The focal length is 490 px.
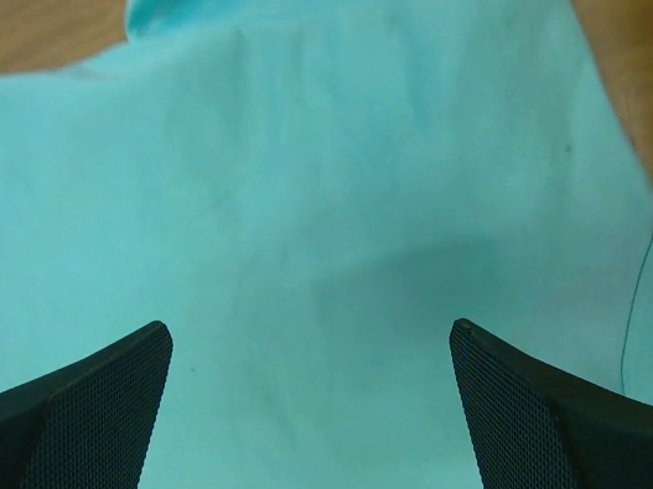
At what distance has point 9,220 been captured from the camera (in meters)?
0.283

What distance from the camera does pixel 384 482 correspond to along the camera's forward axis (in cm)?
23.3

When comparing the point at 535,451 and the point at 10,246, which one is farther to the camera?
the point at 10,246

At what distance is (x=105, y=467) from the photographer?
0.103 metres

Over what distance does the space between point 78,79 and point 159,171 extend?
6.8cm

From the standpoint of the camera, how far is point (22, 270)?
28.3 cm

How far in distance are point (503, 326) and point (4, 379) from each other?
294mm

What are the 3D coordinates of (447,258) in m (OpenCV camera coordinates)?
(0.054, 0.006, 0.216)

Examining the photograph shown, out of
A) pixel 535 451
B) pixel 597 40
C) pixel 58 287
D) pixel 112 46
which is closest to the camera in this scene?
pixel 535 451

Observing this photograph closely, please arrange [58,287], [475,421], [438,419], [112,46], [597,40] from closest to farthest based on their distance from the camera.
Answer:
[475,421], [597,40], [438,419], [112,46], [58,287]

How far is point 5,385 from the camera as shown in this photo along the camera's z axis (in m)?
0.295

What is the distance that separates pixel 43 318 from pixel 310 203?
0.177 metres

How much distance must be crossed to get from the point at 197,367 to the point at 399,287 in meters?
0.116

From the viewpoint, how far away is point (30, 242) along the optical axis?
280 mm

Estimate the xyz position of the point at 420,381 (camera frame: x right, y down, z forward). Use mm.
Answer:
(44, 64, 224)

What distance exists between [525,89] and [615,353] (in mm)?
116

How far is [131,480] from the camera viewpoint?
0.117 metres

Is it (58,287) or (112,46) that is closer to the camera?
(112,46)

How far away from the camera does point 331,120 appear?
0.226m

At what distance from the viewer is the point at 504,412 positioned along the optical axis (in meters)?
0.104

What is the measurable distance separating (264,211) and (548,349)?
14.4 cm

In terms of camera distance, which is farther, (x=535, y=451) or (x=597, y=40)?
(x=597, y=40)

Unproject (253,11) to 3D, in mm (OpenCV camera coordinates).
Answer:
(-34, -109, 232)
